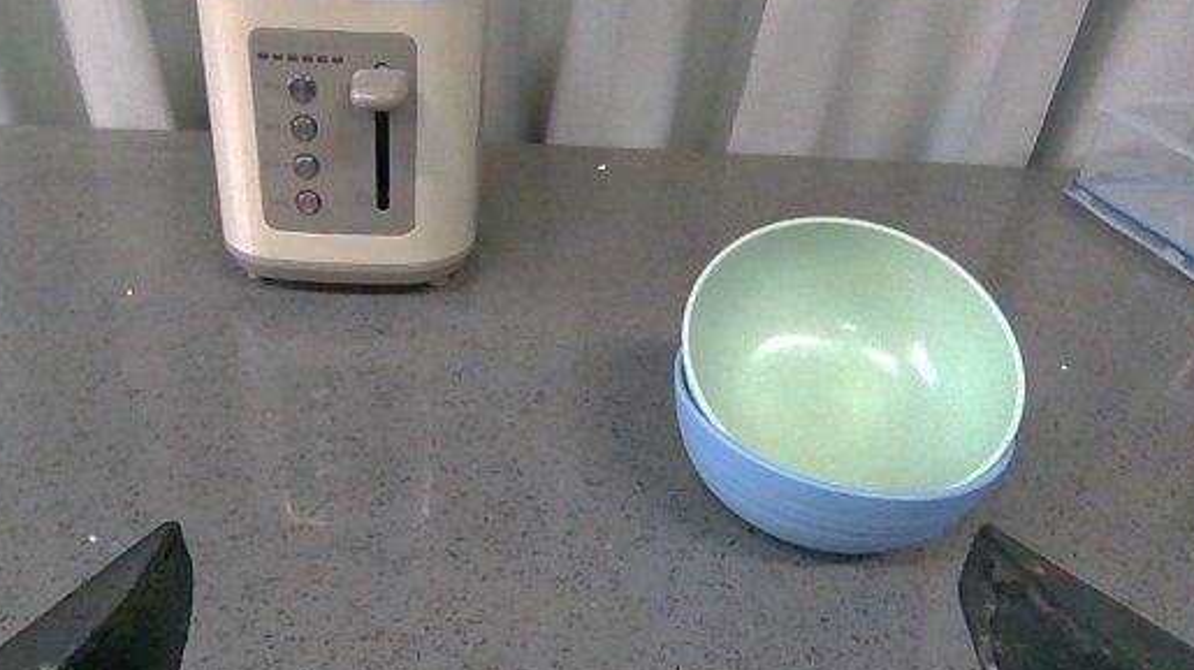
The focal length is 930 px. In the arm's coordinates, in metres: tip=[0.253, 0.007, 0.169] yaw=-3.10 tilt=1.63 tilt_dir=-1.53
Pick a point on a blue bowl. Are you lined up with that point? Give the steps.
Blue bowl: at (814, 513)
Where the gripper would land if lowered straight down: below the image
Error right in the image ≈ 0.117 m
Error up in the image ≈ 0.196 m
Image right, in the arm's axes = (cos(yaw), sin(yaw)) = (cos(-3.10), sin(-3.10)) = (-0.999, -0.042)
Image up, in the arm's axes = (-sin(yaw), cos(yaw)) = (0.042, -0.999)
Move = error right * image right + error up * image up = 0.117 * (-0.999, -0.042) + 0.196 * (0.042, -0.999) = (-0.109, -0.201) m
New position = tip + move = (0.253, 0.007) + (-0.109, -0.201) = (0.144, -0.194) m
Distance to move = sqrt((-0.109)^2 + (-0.201)^2) = 0.229 m
Lined up (within 0.02 m)? 0.229 >= 0.02, so no
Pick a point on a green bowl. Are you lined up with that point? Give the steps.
Green bowl: at (849, 355)
Where the gripper would land if lowered straight down: below the image
Error right in the image ≈ 0.166 m
Error up in the image ≈ 0.304 m
Image right, in the arm's axes = (cos(yaw), sin(yaw)) = (cos(-3.10), sin(-3.10)) = (-0.999, -0.042)
Image up, in the arm's axes = (-sin(yaw), cos(yaw)) = (0.042, -0.999)
Move = error right * image right + error up * image up = 0.166 * (-0.999, -0.042) + 0.304 * (0.042, -0.999) = (-0.153, -0.311) m
New position = tip + move = (0.253, 0.007) + (-0.153, -0.311) = (0.100, -0.304) m
Distance to move = sqrt((-0.153)^2 + (-0.311)^2) = 0.347 m
Lined up (within 0.02 m)? 0.347 >= 0.02, so no
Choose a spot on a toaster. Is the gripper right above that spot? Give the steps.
Toaster: at (339, 15)
Where the gripper would land if lowered straight down: below the image
Error right in the image ≈ -0.078 m
Error up in the image ≈ 0.397 m
Image right, in the arm's axes = (cos(yaw), sin(yaw)) = (cos(-3.10), sin(-3.10)) = (-0.999, -0.042)
Image up, in the arm's axes = (-sin(yaw), cos(yaw)) = (0.042, -0.999)
Move = error right * image right + error up * image up = -0.078 * (-0.999, -0.042) + 0.397 * (0.042, -0.999) = (0.095, -0.393) m
New position = tip + move = (0.253, 0.007) + (0.095, -0.393) = (0.348, -0.386) m
Distance to move = sqrt(0.095^2 + (-0.393)^2) = 0.404 m
Lined up (within 0.02 m)? 0.404 >= 0.02, so no
